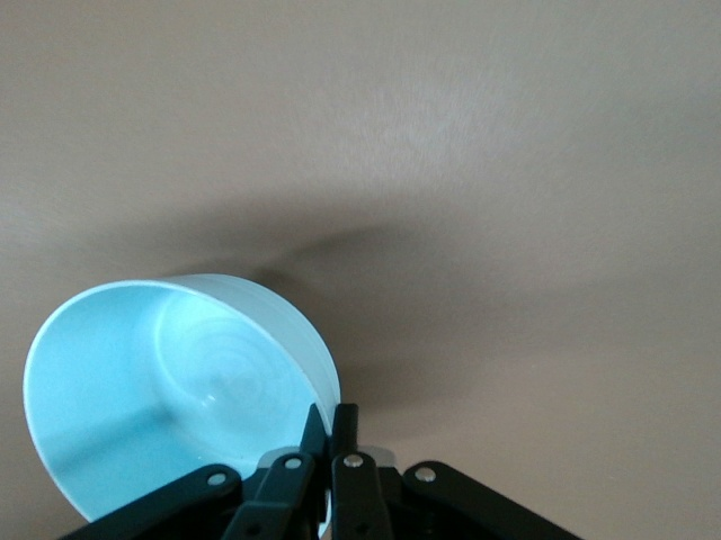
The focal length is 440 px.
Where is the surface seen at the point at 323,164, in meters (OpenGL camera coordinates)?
(-0.019, 0.052, -0.210)

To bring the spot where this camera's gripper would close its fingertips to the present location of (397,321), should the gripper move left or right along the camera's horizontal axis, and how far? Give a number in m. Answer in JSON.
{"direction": "right", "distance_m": 0.028}

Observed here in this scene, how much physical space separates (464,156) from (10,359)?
0.26 meters

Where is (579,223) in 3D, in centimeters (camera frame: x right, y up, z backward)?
(10.9, 2.4, -21.8)

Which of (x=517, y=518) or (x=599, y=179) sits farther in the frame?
(x=599, y=179)

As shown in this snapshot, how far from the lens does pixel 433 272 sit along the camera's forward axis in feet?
0.73

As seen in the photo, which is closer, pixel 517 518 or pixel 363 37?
pixel 517 518

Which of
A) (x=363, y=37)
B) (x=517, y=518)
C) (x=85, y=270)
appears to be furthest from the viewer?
(x=85, y=270)

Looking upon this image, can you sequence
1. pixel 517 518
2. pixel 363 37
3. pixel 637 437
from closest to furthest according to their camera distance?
pixel 517 518
pixel 363 37
pixel 637 437

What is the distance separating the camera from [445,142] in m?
0.21

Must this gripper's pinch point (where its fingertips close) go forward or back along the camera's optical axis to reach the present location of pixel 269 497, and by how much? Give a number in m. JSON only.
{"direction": "back", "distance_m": 0.063}

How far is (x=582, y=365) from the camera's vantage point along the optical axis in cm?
23.4

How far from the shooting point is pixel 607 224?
21.8 cm

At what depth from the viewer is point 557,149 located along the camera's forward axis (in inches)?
8.28

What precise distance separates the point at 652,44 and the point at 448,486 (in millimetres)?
217

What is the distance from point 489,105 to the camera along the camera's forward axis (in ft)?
0.67

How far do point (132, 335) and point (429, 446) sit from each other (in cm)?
16.4

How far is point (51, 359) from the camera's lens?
163 mm

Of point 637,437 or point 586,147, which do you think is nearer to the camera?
point 586,147

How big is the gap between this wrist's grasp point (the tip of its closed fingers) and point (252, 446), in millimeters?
66

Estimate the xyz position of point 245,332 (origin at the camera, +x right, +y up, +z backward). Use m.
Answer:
(-0.054, -0.028, -0.200)

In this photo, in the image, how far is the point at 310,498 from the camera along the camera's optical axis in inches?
4.39

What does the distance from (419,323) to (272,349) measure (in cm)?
7.7

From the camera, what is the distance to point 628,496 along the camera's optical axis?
25.2 centimetres

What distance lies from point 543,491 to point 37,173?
1.040ft

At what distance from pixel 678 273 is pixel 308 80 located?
0.692ft

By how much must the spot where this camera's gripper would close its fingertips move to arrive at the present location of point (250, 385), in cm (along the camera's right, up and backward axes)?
(-4.2, 0.6, -4.2)
